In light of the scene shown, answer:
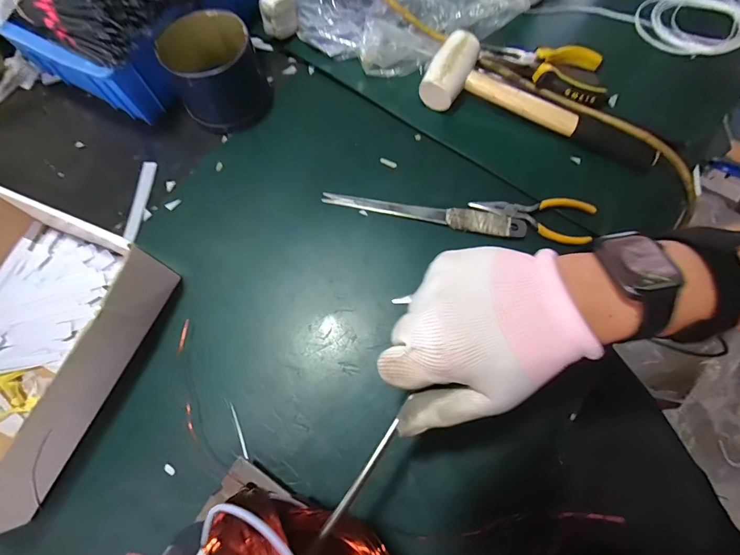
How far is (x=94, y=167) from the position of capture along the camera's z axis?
0.437 metres

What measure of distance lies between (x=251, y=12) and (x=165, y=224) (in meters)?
0.307

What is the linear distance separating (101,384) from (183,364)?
0.064 metres

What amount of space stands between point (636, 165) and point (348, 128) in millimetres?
321

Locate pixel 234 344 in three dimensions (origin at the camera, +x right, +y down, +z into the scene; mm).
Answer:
(-130, 64, 358)

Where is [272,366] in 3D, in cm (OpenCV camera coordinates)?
(-9.2, 8.3, 35.3)

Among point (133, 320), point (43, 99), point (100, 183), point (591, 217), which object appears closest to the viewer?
point (133, 320)

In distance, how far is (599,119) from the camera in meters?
0.410

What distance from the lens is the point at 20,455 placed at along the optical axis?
0.887 ft

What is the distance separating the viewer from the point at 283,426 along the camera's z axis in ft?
1.101

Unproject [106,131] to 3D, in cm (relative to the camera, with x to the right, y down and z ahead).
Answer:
(-31.9, -17.7, 45.5)

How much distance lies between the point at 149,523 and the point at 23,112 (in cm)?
50.7

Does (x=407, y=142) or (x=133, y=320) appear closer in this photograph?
(x=133, y=320)

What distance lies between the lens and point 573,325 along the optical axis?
8.17 inches

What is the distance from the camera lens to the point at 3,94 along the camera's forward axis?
479 mm

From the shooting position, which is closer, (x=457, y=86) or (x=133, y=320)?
(x=133, y=320)

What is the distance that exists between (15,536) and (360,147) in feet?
1.562

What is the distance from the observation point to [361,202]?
40.6 centimetres

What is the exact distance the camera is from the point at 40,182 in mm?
428

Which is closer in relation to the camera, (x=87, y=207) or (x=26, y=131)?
(x=87, y=207)

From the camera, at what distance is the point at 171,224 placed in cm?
40.5

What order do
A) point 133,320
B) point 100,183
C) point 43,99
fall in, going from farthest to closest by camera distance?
point 43,99
point 100,183
point 133,320

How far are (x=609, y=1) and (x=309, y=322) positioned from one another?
61.0 cm
